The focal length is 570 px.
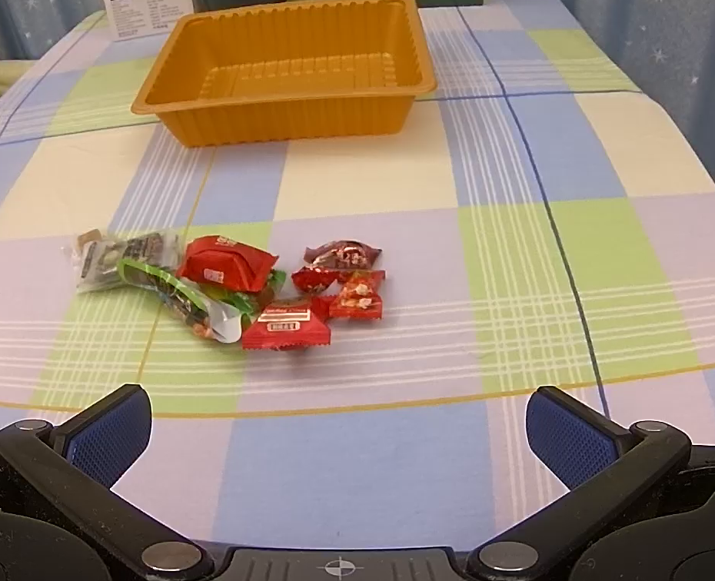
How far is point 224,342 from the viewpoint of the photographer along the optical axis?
0.376 metres

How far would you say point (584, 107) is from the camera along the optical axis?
548mm

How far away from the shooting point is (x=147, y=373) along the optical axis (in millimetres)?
363

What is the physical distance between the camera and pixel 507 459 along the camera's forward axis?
30.7 centimetres

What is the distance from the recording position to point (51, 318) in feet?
1.307

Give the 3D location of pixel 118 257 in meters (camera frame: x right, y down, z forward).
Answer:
(-0.180, -0.023, 0.407)

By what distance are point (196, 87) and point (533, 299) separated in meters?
0.434

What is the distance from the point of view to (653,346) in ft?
1.138

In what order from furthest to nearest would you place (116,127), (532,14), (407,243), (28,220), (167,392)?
(532,14) → (116,127) → (28,220) → (407,243) → (167,392)

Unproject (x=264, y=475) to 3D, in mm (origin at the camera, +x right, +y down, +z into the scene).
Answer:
(-51, 105, 310)

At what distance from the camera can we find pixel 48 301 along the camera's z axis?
411 mm

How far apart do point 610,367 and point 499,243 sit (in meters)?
0.132

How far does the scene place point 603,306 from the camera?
0.374m

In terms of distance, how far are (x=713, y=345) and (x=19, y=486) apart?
1.304ft

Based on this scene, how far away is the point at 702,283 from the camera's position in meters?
0.377

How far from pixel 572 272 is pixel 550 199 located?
0.083 metres

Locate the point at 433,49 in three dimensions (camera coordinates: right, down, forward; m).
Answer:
(0.093, -0.288, 0.645)

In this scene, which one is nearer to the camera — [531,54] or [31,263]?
[31,263]

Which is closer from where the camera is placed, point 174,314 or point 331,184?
point 174,314

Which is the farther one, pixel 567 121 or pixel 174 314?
pixel 567 121

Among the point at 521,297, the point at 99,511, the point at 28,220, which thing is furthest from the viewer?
the point at 28,220

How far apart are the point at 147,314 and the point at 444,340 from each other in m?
0.209

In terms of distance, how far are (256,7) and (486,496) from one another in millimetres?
566
